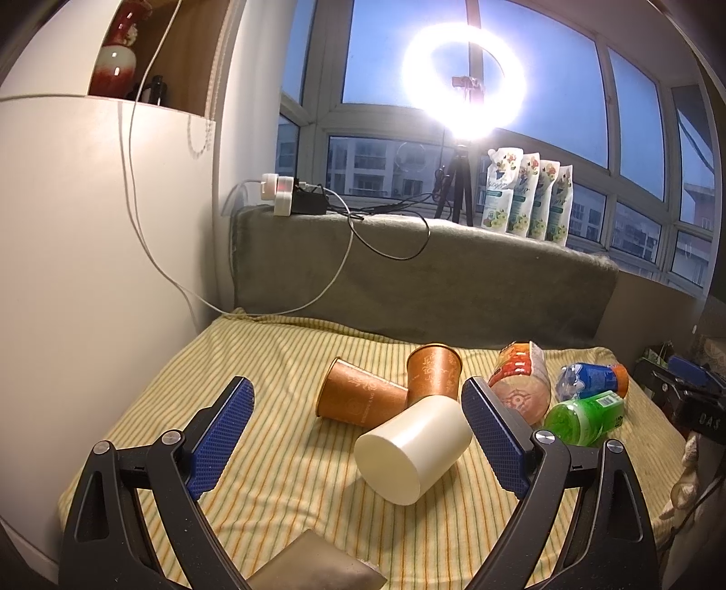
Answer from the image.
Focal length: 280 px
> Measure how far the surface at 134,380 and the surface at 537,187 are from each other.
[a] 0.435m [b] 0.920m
b
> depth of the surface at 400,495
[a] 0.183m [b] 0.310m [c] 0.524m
a
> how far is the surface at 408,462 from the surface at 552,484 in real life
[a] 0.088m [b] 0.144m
b
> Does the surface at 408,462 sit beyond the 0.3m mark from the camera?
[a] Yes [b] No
b
